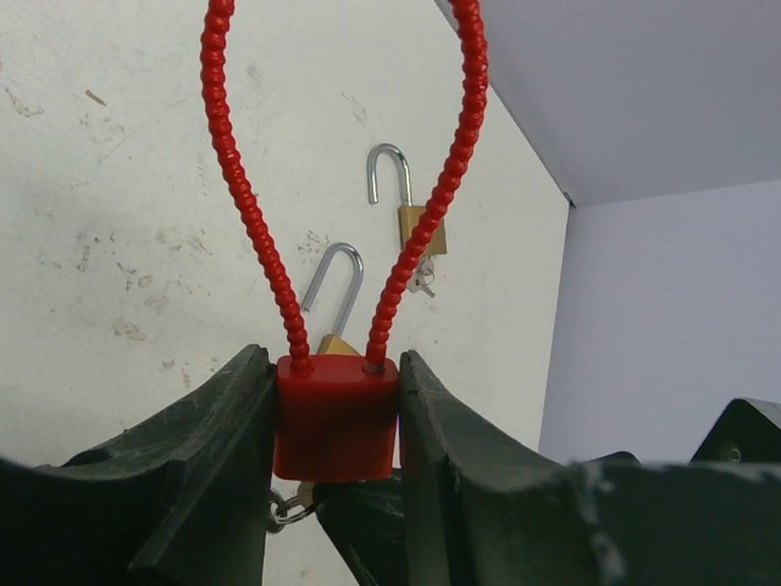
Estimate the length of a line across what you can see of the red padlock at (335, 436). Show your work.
True span ≈ 3.4 cm
Edges: (334, 481), (338, 355)
Span in pixels = √((338 - 334)² + (481 - 355)²) = 126 px
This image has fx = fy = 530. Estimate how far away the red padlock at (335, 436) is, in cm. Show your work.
Distance from the camera = focal length · true span / span in pixels = 530 · 3.4 / 126 = 14.3 cm
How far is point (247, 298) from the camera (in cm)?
39.0
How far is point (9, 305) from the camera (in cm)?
27.4
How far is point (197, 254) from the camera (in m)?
0.359
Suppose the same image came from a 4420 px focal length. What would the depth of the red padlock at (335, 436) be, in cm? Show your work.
Distance from the camera = focal length · true span / span in pixels = 4420 · 3.4 / 126 = 119.3 cm
